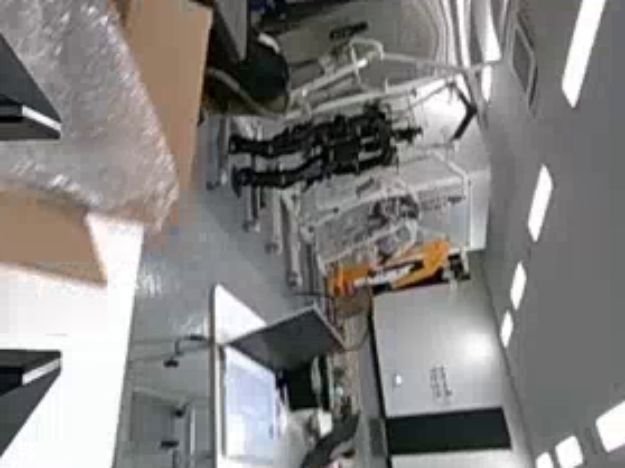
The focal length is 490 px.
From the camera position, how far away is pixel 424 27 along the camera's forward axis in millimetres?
4840

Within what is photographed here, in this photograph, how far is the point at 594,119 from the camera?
4041 mm

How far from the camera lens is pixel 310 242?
561.6 centimetres

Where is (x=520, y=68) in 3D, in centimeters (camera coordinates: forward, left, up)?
(532.9, -216.7, 174.1)

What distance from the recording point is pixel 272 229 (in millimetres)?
4286

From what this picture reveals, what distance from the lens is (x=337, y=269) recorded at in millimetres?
6951

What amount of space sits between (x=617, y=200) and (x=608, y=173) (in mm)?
235

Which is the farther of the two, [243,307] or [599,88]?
[599,88]

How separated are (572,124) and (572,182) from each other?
0.58 m

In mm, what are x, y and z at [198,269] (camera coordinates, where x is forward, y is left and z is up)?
(2771, 666, -208)

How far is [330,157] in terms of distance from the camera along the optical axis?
3.45m

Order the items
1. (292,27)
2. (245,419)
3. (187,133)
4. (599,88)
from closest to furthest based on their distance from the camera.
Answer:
1. (187,133)
2. (245,419)
3. (599,88)
4. (292,27)

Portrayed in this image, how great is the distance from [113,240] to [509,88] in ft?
20.66

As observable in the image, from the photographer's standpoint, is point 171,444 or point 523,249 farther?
point 523,249

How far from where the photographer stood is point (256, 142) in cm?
330.2

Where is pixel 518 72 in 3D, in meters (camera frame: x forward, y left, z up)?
(5.444, -2.190, 1.731)

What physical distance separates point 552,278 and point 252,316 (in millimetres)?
5535

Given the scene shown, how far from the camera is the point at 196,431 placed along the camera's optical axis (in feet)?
7.49

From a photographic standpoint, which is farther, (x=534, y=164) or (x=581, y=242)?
(x=534, y=164)

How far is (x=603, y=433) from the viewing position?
502.5 cm

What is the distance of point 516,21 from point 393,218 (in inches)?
100.12

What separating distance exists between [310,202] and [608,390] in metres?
3.45

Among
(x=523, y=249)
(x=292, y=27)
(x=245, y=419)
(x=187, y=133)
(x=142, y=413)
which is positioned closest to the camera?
(x=187, y=133)
